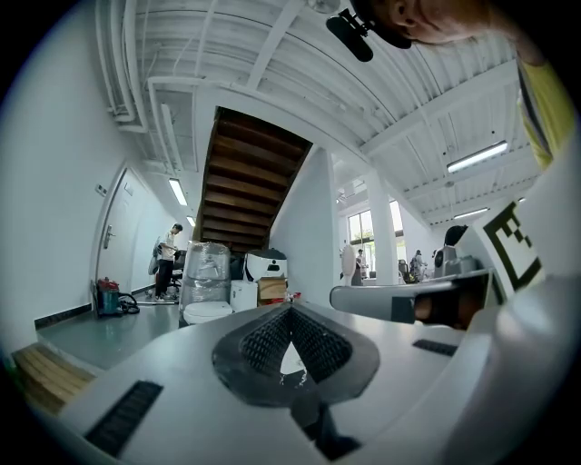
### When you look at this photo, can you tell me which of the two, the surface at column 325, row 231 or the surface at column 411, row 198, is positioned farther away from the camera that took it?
Of the pair the surface at column 325, row 231 and the surface at column 411, row 198, the one farther out is the surface at column 411, row 198.

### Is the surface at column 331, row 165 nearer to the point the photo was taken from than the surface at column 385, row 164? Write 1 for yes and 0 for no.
1

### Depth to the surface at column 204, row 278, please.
Measured from the camera, the surface at column 204, row 278 is 4.6 feet away.

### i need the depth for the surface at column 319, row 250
The depth of the surface at column 319, row 250 is 4.9 feet.

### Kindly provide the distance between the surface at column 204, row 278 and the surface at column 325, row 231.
The direct distance between the surface at column 204, row 278 and the surface at column 325, row 231 works out to 4.8 feet.

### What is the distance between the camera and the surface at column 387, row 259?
In camera coordinates, the surface at column 387, row 259 has a depth of 5.2 feet.

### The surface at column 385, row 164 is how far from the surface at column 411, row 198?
The distance separating the surface at column 411, row 198 and the surface at column 385, row 164 is roughly 4.5 feet.

